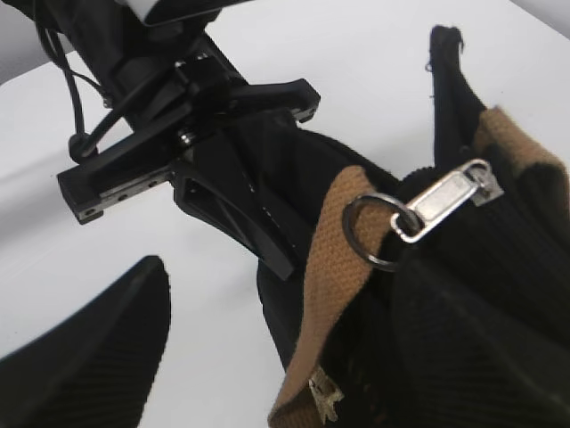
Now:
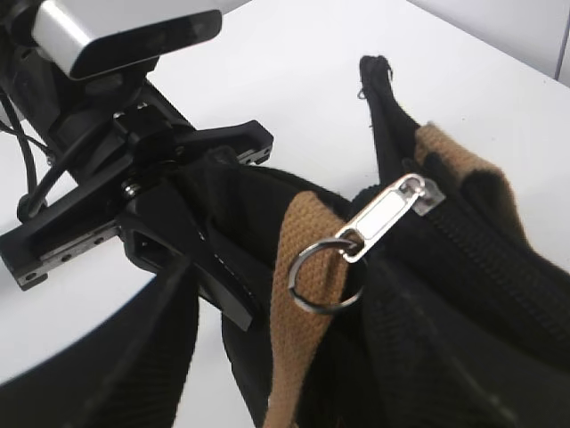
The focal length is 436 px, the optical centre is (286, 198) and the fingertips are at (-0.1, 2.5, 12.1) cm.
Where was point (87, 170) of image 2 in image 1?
[146, 116]
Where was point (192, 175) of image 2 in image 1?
[247, 130]
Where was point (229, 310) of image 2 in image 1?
[268, 259]
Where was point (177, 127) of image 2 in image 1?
[234, 81]
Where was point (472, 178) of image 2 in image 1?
[532, 170]
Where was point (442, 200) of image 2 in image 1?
[500, 193]
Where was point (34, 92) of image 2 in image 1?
[93, 32]
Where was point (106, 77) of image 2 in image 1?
[169, 24]
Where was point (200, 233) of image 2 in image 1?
[251, 185]
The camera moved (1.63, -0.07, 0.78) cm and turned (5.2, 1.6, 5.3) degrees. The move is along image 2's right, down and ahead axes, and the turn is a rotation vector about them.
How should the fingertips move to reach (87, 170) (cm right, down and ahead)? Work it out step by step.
Same point in image 1: (146, 116)
Lens distortion: small
Corrected for the turn = (146, 116) rotated by (-5.2, -1.6, -5.3) degrees = (129, 169)
Disparity in x = 129 - 87 = 42 px
Pixels from centre = 129 - 286 = -157 px
Depth = (focal length * move right - pixels from centre * move ahead) / disparity = (436 * 1.63 - (-157) * 0.78) / 42 = (710.68 - (-122.46)) / 42 = 833.14 / 42 = 19.8 cm
Right of the camera = (x - centre x) * depth / focal length = (87 - 286) * 19.8 / 436 = -9.0 cm
Down from the camera = (y - centre y) * depth / focal length = (170 - 198) * 19.8 / 436 = -1.3 cm
Offset = (right, down, depth) - fingertips = (-9.0, -1.3, 19.8) - (-0.1, 2.5, 12.1) = (-8.9, -3.8, 7.7) cm
Between the fingers? no
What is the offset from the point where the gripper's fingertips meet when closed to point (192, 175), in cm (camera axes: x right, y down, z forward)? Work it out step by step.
Same point in image 1: (247, 130)
Lens distortion: small
Corrected for the turn = (247, 130) rotated by (-5.2, -1.6, -5.3) degrees = (231, 174)
Disparity in x = 231 - 192 = 39 px
Pixels from centre = 231 - 286 = -55 px
Depth = (focal length * move right - pixels from centre * move ahead) / disparity = (436 * 1.63 - (-55) * 0.78) / 39 = (710.68 - (-42.9)) / 39 = 753.58 / 39 = 19.3 cm
Right of the camera = (x - centre x) * depth / focal length = (192 - 286) * 19.3 / 436 = -4.2 cm
Down from the camera = (y - centre y) * depth / focal length = (175 - 198) * 19.3 / 436 = -1.0 cm
Offset = (right, down, depth) - fingertips = (-4.2, -1.0, 19.3) - (-0.1, 2.5, 12.1) = (-4.1, -3.5, 7.2) cm
Between the fingers? no
